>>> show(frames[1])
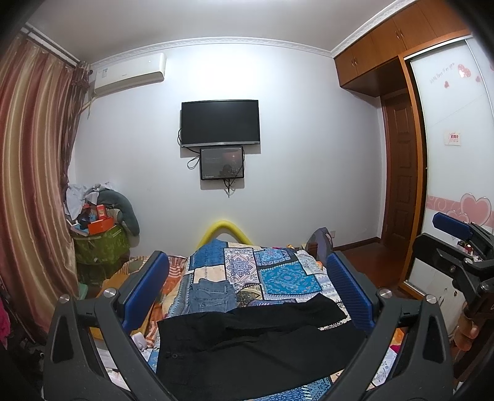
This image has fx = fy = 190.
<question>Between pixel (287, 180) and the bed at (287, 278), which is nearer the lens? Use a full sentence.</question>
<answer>Of the two, the bed at (287, 278) and pixel (287, 180), the one nearest the camera is the bed at (287, 278).</answer>
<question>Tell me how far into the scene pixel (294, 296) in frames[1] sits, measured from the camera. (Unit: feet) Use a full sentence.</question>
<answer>By my estimate, pixel (294, 296) in frames[1] is 2.3 ft from the camera.</answer>
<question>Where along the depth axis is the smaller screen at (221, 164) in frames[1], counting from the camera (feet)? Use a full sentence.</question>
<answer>The smaller screen at (221, 164) in frames[1] sits 5.5 ft from the camera.</answer>
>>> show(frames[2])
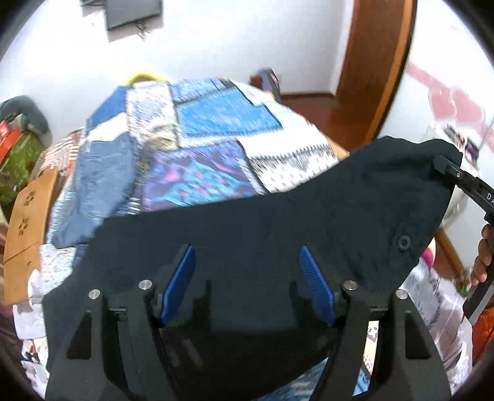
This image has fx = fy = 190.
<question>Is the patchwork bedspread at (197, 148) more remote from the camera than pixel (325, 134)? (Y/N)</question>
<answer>N</answer>
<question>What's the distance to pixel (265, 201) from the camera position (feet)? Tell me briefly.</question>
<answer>Pixel (265, 201) is at a depth of 0.7 ft.</answer>
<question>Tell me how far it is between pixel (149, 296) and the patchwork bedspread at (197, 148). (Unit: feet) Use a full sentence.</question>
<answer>The straight-line distance between pixel (149, 296) and the patchwork bedspread at (197, 148) is 1.1 ft.</answer>
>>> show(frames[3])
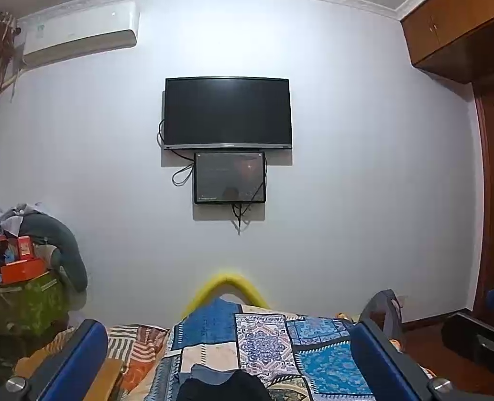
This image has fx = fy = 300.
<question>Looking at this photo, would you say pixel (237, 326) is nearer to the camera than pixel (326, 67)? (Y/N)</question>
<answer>Y</answer>
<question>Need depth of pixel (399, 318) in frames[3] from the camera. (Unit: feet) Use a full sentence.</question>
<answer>Pixel (399, 318) in frames[3] lies at roughly 5.2 ft from the camera.</answer>
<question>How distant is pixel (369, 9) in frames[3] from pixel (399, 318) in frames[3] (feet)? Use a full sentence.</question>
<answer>A string stretched from pixel (399, 318) in frames[3] to pixel (369, 9) in frames[3] would measure 7.5 ft.</answer>
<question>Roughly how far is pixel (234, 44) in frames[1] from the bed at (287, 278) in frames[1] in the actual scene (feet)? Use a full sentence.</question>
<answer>The distance separating pixel (234, 44) in frames[1] and the bed at (287, 278) in frames[1] is roughly 7.2 ft.</answer>
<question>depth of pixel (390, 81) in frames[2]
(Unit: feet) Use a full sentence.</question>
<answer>The camera is separated from pixel (390, 81) in frames[2] by 2.6 ft.</answer>
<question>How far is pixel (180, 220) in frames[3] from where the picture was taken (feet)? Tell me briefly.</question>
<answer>Pixel (180, 220) in frames[3] sits 5.4 ft from the camera.</answer>
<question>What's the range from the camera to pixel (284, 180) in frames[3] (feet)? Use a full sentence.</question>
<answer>The distance from the camera to pixel (284, 180) in frames[3] comes out to 5.7 ft.</answer>
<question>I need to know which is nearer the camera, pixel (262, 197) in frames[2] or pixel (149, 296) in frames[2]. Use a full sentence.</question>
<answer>Comparing pixel (262, 197) in frames[2] with pixel (149, 296) in frames[2], the nearer to the camera is pixel (149, 296) in frames[2].</answer>
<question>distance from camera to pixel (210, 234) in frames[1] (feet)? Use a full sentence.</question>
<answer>From where the picture was taken, pixel (210, 234) in frames[1] is about 5.9 ft away.</answer>
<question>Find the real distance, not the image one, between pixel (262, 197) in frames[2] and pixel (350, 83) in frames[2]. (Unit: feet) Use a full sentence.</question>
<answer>The estimated distance from pixel (350, 83) in frames[2] to pixel (262, 197) in frames[2] is 7.3 ft.</answer>
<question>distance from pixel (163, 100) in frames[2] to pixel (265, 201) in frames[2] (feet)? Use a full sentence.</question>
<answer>The distance separating pixel (163, 100) in frames[2] and pixel (265, 201) in frames[2] is roughly 1.9 ft.</answer>
